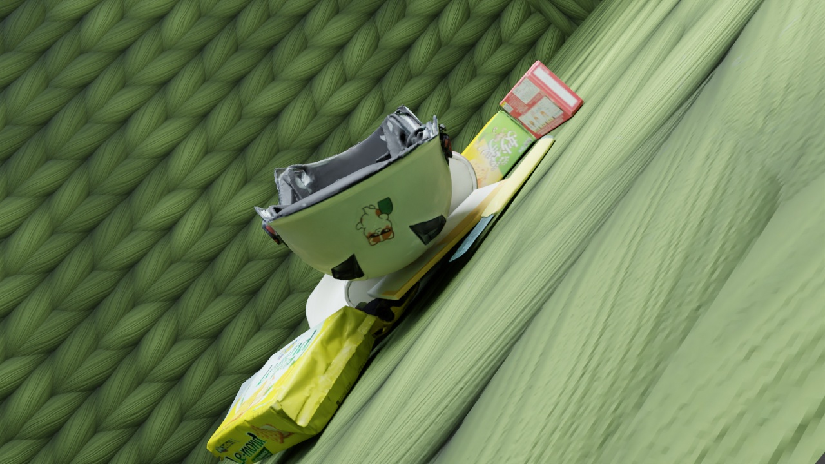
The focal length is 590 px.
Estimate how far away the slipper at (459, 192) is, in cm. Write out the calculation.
Edges: (469, 163), (352, 305)
Real span across the view ≈ 26.5 cm
Span in pixels = √((469 − 352)² + (305 − 163)²) = 184 px
Depth = focal length × real span ÷ span in pixels = 590 × 26.5 ÷ 184 = 85.0 cm
